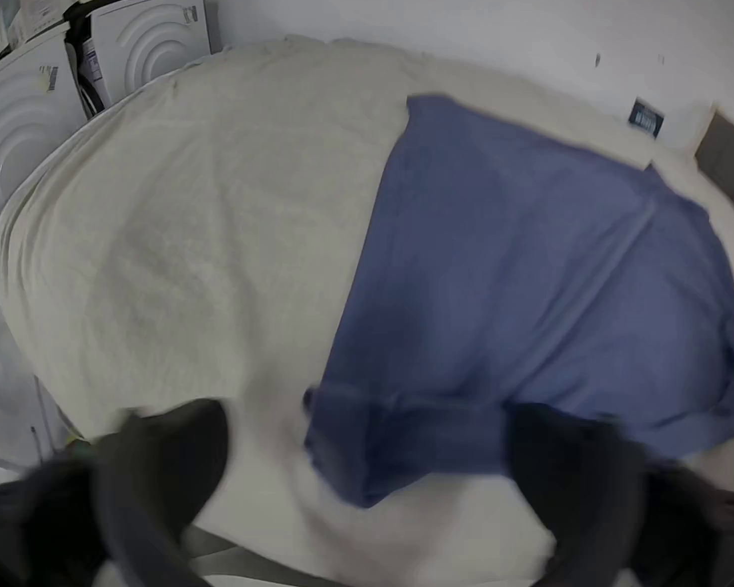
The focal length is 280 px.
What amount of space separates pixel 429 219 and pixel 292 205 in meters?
0.111

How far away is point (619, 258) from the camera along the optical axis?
0.209m

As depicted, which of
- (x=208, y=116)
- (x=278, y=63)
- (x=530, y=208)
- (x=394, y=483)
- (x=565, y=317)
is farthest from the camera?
(x=278, y=63)

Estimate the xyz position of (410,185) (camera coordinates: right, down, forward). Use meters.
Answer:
(0.038, -0.096, 0.239)

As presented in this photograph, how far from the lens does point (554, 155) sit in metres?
0.298

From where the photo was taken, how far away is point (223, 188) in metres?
0.231

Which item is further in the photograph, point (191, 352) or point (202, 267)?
point (202, 267)

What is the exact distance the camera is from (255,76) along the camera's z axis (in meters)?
0.433

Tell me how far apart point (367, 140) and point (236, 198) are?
0.504ft

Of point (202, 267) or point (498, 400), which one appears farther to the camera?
point (202, 267)

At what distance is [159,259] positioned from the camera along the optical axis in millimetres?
185

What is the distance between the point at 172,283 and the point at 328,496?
0.558 feet

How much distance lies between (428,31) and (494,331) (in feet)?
3.591

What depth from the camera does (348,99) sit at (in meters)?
0.349

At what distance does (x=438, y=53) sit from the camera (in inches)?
29.83

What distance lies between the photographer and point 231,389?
0.465 feet

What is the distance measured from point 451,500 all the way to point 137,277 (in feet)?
0.843

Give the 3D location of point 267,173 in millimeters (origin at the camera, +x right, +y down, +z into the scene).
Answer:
(-95, -113, 244)

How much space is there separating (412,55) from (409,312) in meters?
0.803

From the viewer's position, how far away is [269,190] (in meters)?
0.230

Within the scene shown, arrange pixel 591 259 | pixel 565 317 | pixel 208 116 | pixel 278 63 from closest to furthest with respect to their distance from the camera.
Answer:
pixel 565 317, pixel 591 259, pixel 208 116, pixel 278 63

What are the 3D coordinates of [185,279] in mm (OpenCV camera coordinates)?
(-129, -8, 177)

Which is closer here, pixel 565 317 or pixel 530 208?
pixel 565 317
